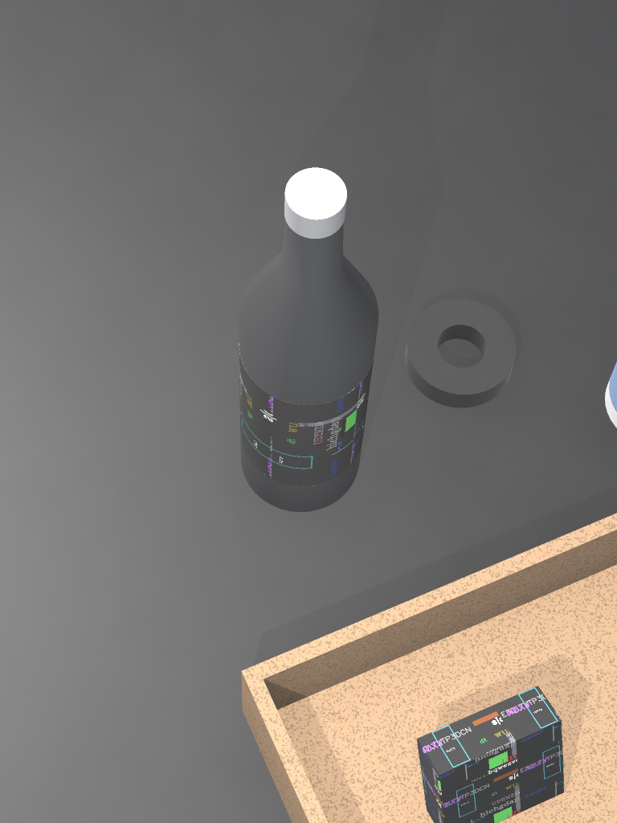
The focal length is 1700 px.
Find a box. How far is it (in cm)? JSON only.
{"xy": [493, 761], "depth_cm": 93.1}
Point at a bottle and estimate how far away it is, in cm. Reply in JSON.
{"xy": [306, 355], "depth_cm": 89.4}
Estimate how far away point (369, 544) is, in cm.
106.0
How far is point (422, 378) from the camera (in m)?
1.092
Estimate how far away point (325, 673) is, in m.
0.985
